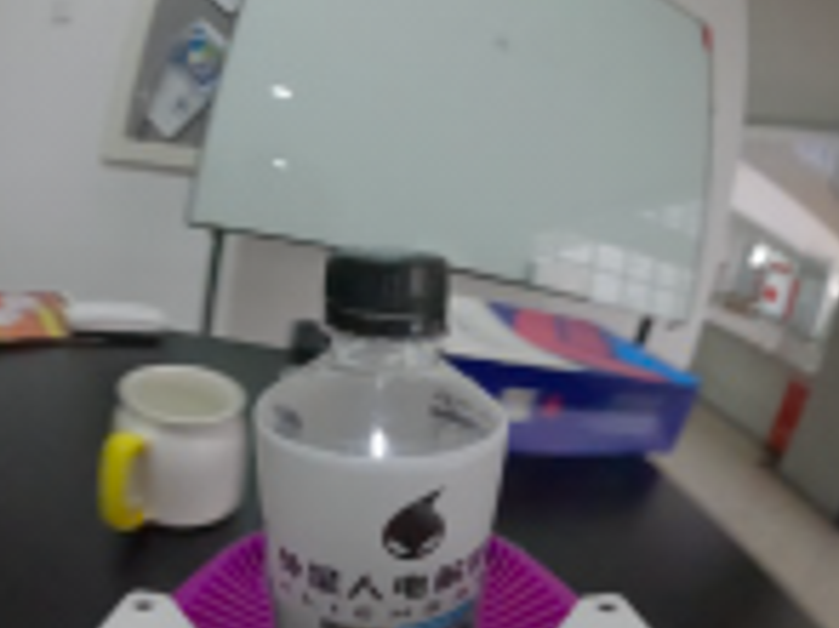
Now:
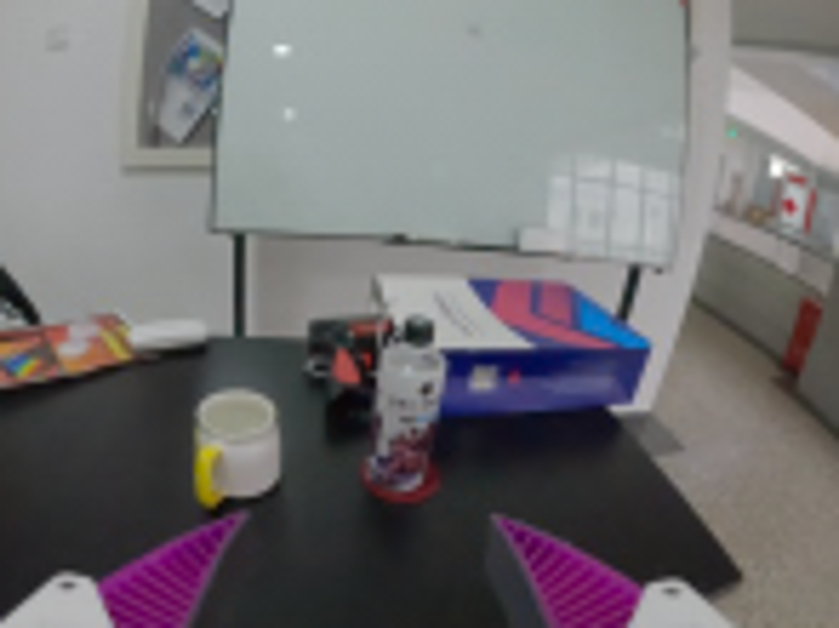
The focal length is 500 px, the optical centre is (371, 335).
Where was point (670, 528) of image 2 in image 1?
[746, 587]
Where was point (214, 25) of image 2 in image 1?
[222, 20]
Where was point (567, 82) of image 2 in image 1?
[593, 113]
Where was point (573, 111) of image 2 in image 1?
[597, 144]
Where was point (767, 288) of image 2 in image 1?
[750, 371]
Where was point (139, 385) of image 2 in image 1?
[71, 368]
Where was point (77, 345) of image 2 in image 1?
[6, 315]
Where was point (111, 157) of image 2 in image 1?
[94, 144]
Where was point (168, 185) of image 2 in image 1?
[147, 185]
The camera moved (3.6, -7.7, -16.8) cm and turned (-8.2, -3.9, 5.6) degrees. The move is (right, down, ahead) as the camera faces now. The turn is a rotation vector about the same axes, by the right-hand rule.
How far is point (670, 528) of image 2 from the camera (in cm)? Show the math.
Same point in image 1: (746, 587)
Lens distortion: too large to triangulate
Depth by eye ≈ 49.1 cm
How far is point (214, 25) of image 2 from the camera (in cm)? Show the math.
Same point in image 1: (222, 20)
Lens distortion: too large to triangulate
Depth by eye ≈ 117.7 cm
